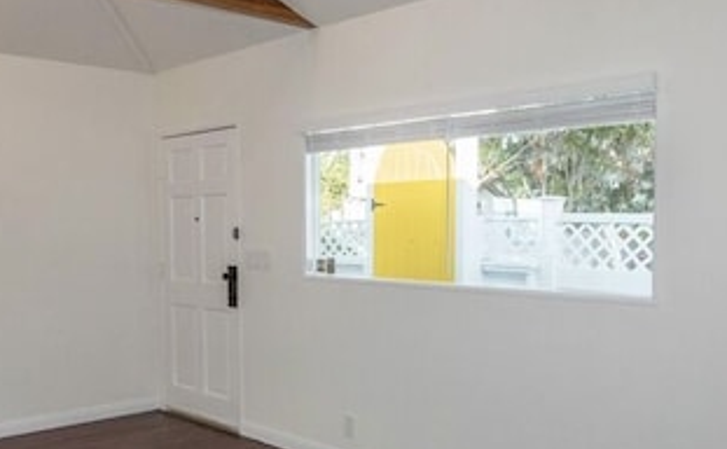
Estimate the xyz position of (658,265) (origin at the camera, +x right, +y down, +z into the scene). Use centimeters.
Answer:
(118, 16, 329)

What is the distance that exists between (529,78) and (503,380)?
1.44 meters

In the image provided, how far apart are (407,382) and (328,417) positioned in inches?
25.9

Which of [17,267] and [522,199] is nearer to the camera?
[522,199]

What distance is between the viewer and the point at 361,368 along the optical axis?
4.32 m

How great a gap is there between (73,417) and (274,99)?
2.71 metres

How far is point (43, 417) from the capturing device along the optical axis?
16.3 ft

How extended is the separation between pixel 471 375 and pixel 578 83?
4.91ft

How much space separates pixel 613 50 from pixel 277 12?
1868 mm

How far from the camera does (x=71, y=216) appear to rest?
5.16 metres

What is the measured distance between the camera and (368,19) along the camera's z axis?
4.24 meters

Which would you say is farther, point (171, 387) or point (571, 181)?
point (171, 387)

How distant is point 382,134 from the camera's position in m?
4.22

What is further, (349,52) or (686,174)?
(349,52)

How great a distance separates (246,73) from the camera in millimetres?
4931

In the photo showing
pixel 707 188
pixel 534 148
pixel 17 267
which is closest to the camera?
pixel 707 188

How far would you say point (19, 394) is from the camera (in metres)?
4.87

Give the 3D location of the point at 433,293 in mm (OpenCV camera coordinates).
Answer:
(344, 356, 3998)

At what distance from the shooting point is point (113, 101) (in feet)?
17.7

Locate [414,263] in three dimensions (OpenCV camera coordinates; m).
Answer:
(0.26, 0.21, 4.21)

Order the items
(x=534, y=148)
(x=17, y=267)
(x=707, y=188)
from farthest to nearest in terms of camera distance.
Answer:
(x=17, y=267)
(x=534, y=148)
(x=707, y=188)

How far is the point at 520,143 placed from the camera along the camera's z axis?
12.5 ft

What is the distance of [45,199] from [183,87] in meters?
1.31
